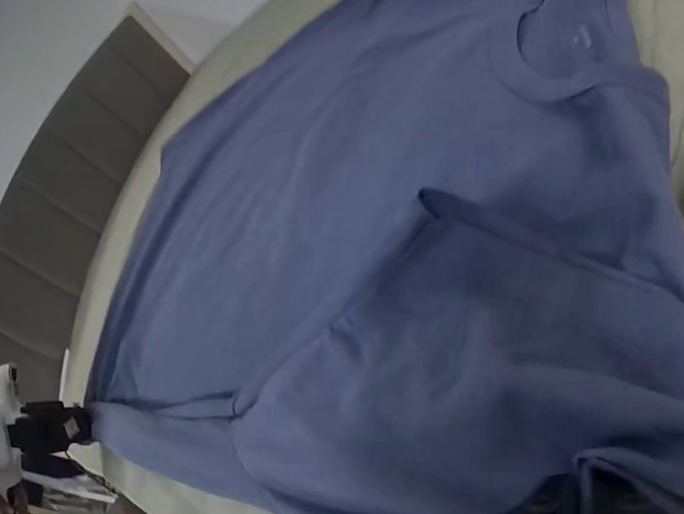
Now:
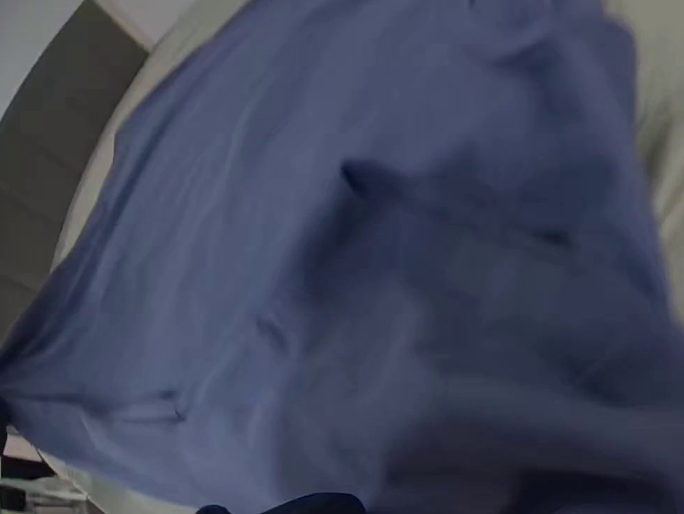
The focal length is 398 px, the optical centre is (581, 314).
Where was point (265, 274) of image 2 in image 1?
[337, 285]
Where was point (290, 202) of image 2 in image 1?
[361, 223]
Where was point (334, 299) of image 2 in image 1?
[406, 308]
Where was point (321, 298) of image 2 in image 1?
[394, 307]
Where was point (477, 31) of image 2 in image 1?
[528, 75]
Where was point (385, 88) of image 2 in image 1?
[446, 124]
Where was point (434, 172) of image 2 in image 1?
[495, 201]
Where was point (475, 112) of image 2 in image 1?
[529, 150]
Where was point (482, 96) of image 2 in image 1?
[535, 136]
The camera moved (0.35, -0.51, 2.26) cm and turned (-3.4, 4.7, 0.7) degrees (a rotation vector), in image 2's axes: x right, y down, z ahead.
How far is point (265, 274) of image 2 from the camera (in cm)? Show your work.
In image 1: (337, 285)
Lens distortion: too large to triangulate
Depth by eye ≈ 12.9 cm
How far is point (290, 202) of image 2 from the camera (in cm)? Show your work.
In image 1: (361, 223)
Lens distortion: too large to triangulate
Depth by eye ≈ 13.4 cm
